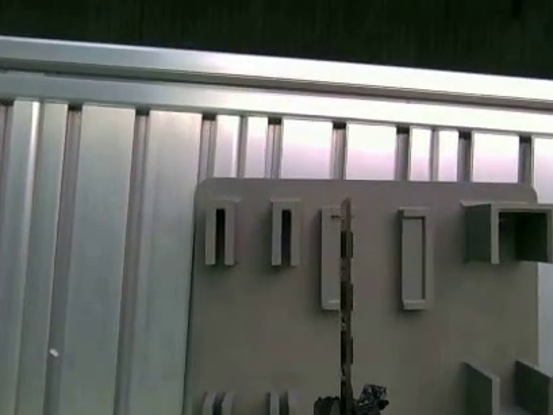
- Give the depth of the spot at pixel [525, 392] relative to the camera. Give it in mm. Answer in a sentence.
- It's roughly 301 millimeters from the lens.
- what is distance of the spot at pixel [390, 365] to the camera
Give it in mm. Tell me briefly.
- Approximately 314 millimeters.
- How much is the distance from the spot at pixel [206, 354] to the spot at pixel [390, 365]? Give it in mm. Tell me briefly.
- Looks like 108 millimeters.
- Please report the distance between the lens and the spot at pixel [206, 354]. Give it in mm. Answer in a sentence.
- It's about 314 millimeters away.
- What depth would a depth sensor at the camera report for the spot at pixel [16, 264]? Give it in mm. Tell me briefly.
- Depth: 318 millimeters.
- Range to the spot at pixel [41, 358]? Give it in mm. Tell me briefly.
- 318 millimeters from the camera.
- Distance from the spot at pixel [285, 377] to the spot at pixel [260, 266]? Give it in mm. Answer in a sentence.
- My estimate is 66 millimeters.
